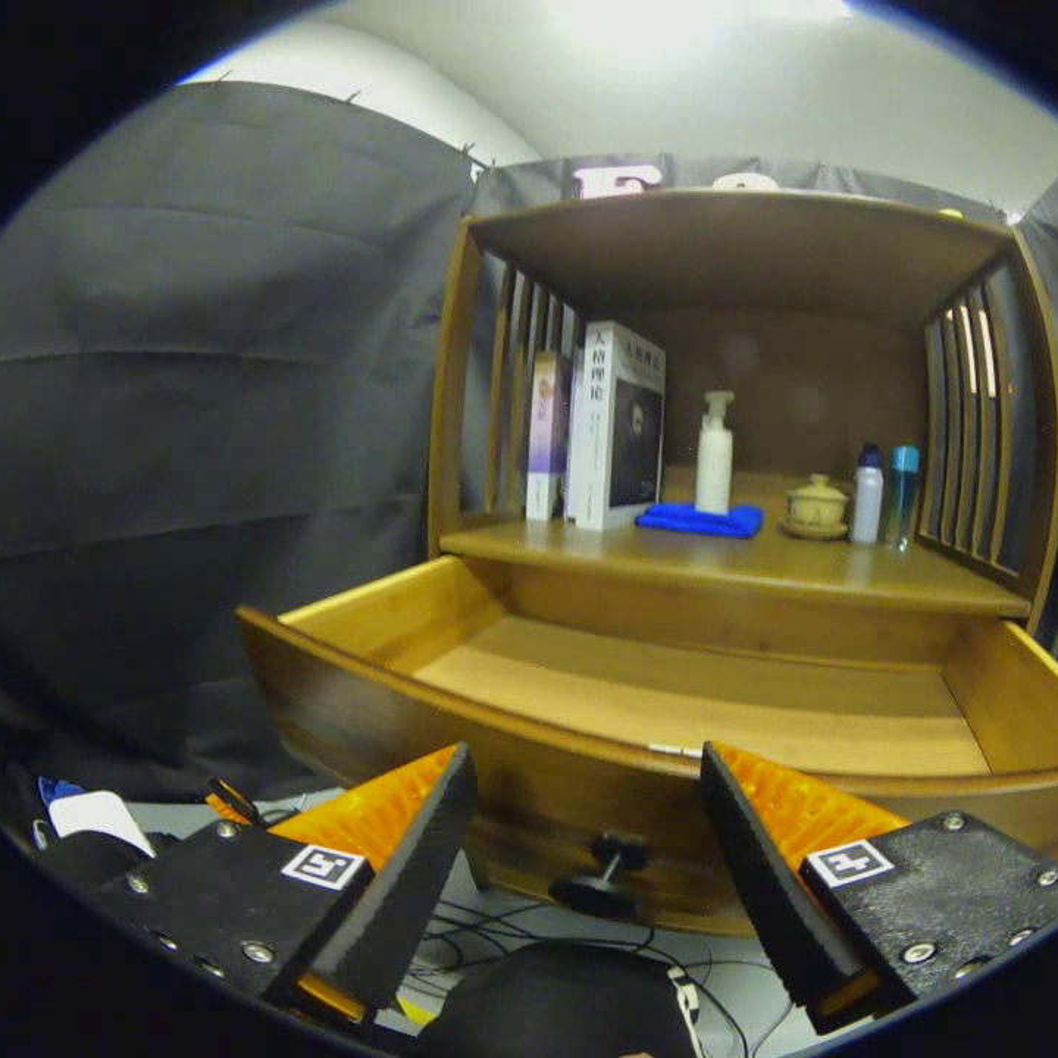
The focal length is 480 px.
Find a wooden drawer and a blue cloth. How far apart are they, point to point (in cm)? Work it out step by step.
Wooden drawer: pixel (581, 670), depth: about 40.9 cm
Blue cloth: pixel (672, 516), depth: about 55.9 cm
Difference in the image plane: about 19.7 cm
Depth difference = 55.9 - 40.9 = 15.0 cm
Straight-line distance = sqrt(difference in the image plane^2 + depth difference^2) = sqrt(19.7^2 + 15.0^2) = 24.8 cm
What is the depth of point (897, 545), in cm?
50.9
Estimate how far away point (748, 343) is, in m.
0.61
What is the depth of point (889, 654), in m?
0.40
